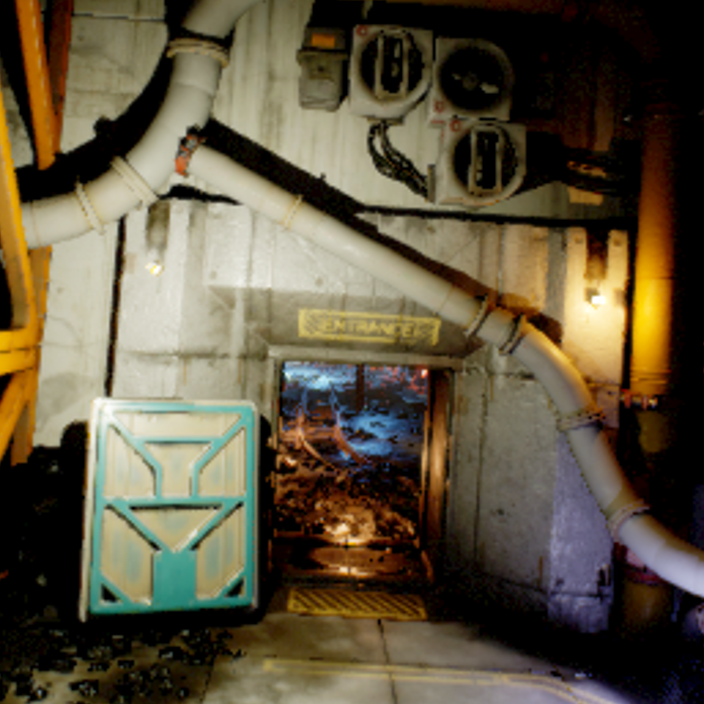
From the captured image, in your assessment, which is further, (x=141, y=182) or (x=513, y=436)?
(x=513, y=436)

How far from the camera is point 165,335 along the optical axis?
8828mm

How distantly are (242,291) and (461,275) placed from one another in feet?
7.45

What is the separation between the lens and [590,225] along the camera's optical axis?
936cm

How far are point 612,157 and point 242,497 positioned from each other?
525 cm

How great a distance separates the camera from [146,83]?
29.8ft

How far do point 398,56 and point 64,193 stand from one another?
3613 mm

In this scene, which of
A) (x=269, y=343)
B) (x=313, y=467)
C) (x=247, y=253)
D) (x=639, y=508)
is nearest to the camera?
(x=639, y=508)

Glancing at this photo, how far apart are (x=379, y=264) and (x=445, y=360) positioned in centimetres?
155

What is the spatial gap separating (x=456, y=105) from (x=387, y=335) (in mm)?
2516

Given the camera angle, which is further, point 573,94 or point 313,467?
point 313,467

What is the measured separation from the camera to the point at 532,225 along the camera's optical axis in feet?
30.6

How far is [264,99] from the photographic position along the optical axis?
9142mm

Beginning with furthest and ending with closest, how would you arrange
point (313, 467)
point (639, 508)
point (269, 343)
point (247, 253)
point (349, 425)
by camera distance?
point (349, 425)
point (313, 467)
point (269, 343)
point (247, 253)
point (639, 508)

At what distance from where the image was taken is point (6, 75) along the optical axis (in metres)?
9.02

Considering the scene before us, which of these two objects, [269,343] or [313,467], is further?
[313,467]

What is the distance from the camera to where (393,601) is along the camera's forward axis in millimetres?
9493

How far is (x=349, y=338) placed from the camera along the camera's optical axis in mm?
9448

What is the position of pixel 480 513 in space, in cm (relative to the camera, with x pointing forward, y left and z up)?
(956, -135, -166)

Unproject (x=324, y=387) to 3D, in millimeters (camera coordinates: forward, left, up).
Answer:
(30454, 976, -1096)

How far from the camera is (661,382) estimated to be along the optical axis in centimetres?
881

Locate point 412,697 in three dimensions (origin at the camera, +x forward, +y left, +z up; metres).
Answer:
(7.39, -0.47, -2.72)

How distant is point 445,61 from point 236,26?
231 centimetres
